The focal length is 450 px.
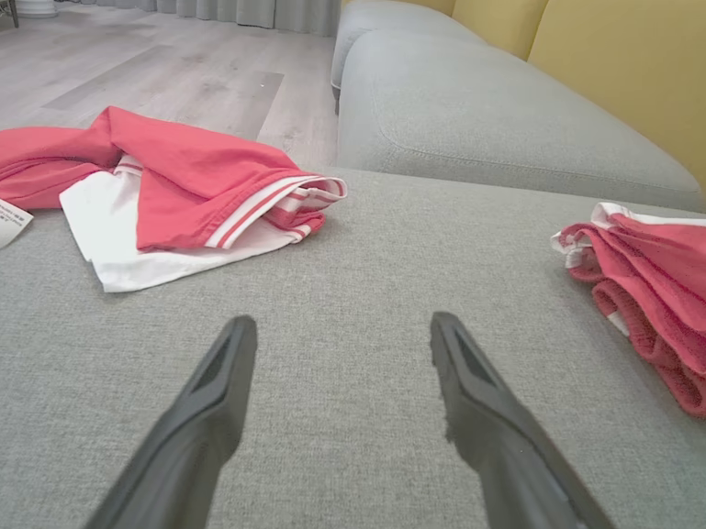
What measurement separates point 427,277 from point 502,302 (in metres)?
0.050

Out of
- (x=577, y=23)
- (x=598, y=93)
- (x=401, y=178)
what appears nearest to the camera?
(x=401, y=178)

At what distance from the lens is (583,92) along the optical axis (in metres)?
1.205

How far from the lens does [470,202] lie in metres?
0.419

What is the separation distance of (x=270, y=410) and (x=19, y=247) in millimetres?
206

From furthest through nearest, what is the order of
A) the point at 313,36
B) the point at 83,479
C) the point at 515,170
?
the point at 313,36, the point at 515,170, the point at 83,479

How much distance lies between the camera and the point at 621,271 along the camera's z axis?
0.861 feet

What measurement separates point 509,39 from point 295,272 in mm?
1765

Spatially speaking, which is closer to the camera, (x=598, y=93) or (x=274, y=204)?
(x=274, y=204)

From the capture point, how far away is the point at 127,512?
0.058 metres

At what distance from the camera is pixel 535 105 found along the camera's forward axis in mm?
852

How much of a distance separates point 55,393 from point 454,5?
2973 mm

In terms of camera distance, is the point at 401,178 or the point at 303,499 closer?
the point at 303,499

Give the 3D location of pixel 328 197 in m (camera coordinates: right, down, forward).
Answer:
(-0.018, -0.048, 0.323)

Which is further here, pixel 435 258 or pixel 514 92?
pixel 514 92

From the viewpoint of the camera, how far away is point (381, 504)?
17.6 centimetres

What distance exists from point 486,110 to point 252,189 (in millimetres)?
603

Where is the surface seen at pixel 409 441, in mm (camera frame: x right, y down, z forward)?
(25, 79, 198)

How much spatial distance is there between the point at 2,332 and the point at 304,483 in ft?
0.566

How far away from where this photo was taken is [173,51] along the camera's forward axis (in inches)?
95.47

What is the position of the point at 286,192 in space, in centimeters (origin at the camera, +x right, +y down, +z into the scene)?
(-4.4, -4.8, 29.7)

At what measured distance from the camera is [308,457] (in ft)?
0.611

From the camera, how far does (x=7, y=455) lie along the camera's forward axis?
0.557 ft
